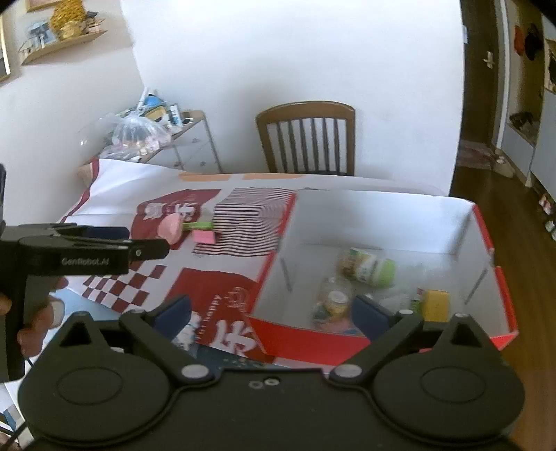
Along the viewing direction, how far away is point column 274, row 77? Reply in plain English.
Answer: Depth: 40.5in.
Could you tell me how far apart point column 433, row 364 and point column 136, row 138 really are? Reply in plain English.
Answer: Roughly 45.0in.
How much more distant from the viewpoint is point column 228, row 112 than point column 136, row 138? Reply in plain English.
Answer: Point column 228, row 112 sits 11.8in further back.
